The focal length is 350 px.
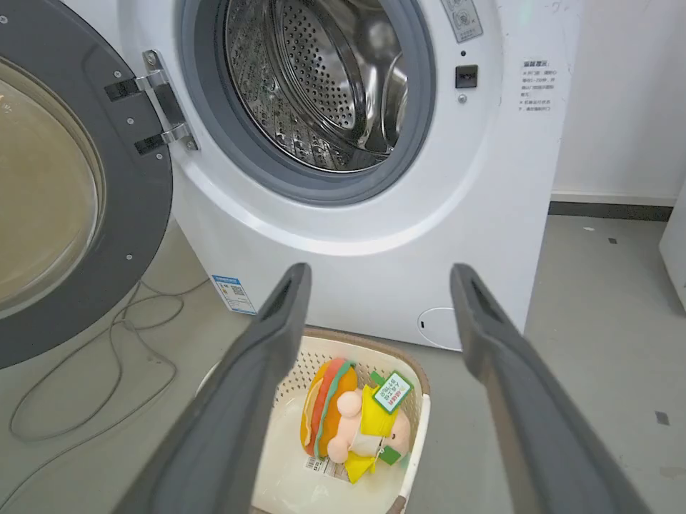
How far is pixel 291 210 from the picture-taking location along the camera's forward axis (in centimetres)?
56.7

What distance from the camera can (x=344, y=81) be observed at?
0.776 m

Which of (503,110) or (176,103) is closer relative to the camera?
(503,110)

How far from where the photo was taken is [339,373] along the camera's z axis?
520mm

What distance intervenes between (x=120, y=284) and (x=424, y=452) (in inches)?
20.43

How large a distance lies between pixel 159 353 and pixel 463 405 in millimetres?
656

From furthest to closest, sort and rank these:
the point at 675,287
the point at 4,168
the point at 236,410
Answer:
the point at 675,287, the point at 4,168, the point at 236,410

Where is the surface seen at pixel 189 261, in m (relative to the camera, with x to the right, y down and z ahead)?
(-0.453, 0.013, 1.082)

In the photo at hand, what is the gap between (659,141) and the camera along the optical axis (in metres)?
0.700

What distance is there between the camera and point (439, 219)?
0.454m

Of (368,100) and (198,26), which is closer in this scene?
(198,26)

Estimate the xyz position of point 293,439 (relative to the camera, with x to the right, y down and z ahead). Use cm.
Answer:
(-8.0, 29.8, 58.3)

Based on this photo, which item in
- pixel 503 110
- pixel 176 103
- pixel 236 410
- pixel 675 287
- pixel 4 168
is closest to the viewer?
pixel 236 410

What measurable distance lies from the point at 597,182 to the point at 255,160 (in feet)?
2.646

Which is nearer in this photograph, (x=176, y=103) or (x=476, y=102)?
(x=476, y=102)

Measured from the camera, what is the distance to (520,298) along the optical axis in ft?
1.590

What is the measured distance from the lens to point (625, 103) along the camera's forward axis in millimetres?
687

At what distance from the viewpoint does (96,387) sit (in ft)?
2.554

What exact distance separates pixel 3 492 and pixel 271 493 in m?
0.502

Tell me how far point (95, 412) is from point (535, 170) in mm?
884

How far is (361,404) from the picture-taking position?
495 mm

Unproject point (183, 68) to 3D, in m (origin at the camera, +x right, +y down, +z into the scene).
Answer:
(-0.214, -0.254, 0.483)

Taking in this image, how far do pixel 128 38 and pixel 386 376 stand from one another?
0.585 meters
